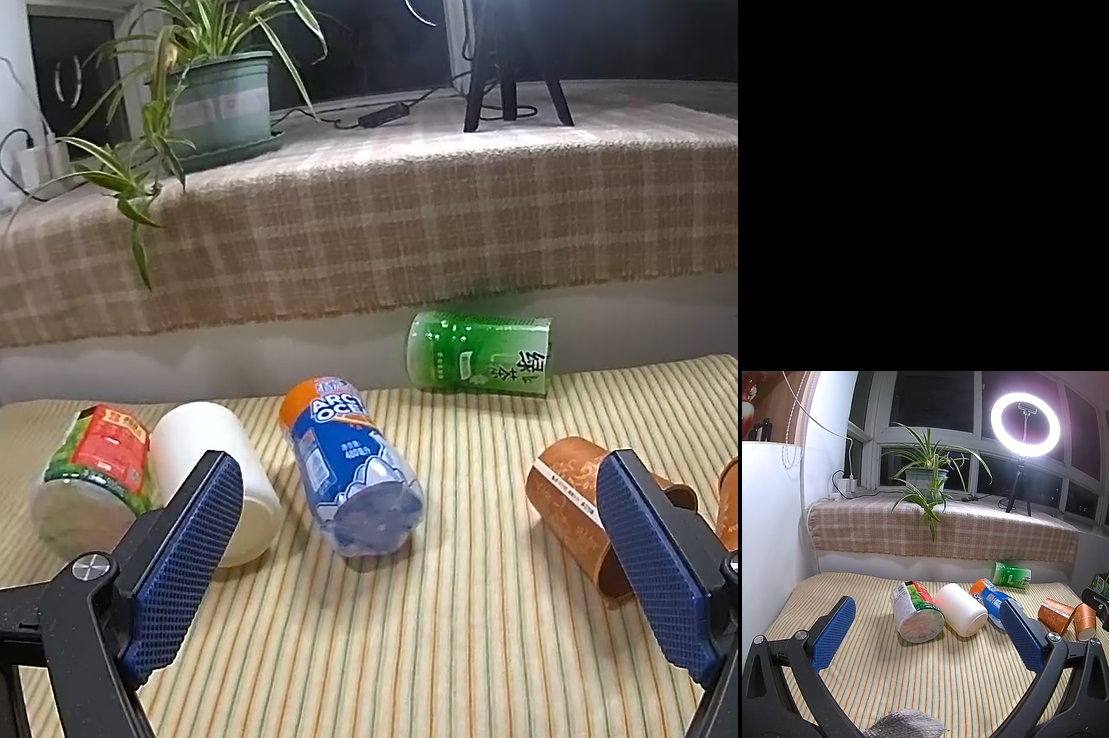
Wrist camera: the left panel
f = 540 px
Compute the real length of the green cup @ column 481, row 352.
11.4cm
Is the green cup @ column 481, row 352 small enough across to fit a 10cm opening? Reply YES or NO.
YES
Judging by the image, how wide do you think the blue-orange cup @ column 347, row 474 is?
5.7cm
